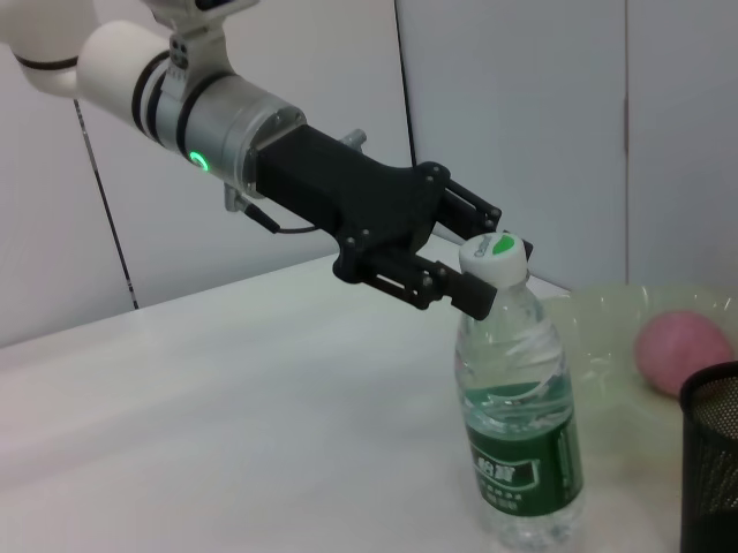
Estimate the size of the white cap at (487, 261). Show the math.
True size ≈ 3.4 cm
Edge pixels: (460, 264), (525, 258)
Size in the image = sqrt((525 - 460)^2 + (264 - 258)^2) = 65 px
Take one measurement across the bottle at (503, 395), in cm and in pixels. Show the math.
True size ≈ 6.0 cm
Edge pixels: (462, 404), (570, 382)
Size in the image = sqrt((570 - 462)^2 + (404 - 382)^2) = 110 px
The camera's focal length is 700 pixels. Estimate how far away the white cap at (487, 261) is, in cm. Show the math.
Distance = focal length * true size / size in the image = 700 * 3.4 / 65 = 36.6 cm
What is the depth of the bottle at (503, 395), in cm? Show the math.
Distance = focal length * true size / size in the image = 700 * 6.0 / 110 = 38.2 cm
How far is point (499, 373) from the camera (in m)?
0.374
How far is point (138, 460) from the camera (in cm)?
55.4
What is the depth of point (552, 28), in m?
0.655
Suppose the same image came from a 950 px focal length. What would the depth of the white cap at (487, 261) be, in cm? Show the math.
Distance = focal length * true size / size in the image = 950 * 3.4 / 65 = 49.7 cm
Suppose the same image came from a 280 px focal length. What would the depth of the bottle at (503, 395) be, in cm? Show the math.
Distance = focal length * true size / size in the image = 280 * 6.0 / 110 = 15.3 cm
